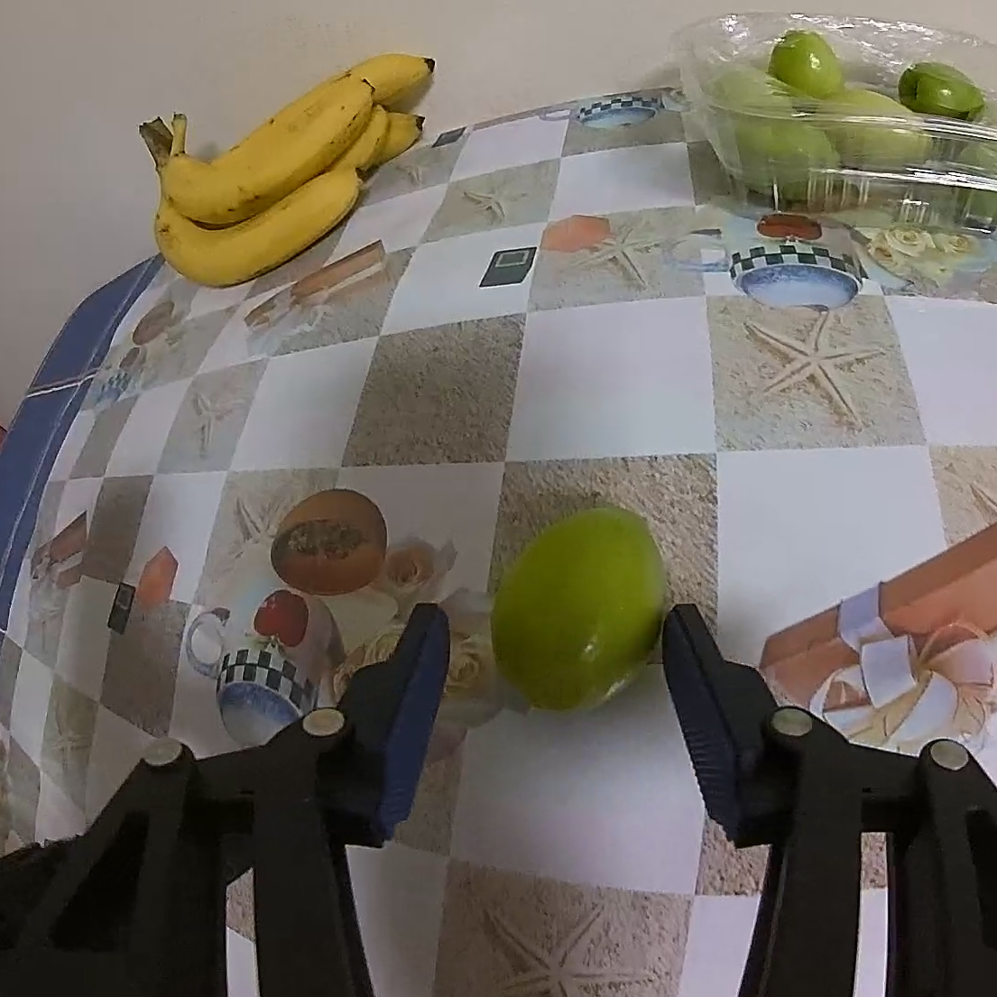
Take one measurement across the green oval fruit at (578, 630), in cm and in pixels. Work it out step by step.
Actual size: about 4.6 cm
Edges: (578, 511), (578, 708)
Apparent size = 708 - 511 = 197 px
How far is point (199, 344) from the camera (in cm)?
28.3
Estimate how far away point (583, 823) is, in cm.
12.1
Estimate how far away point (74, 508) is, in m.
0.259
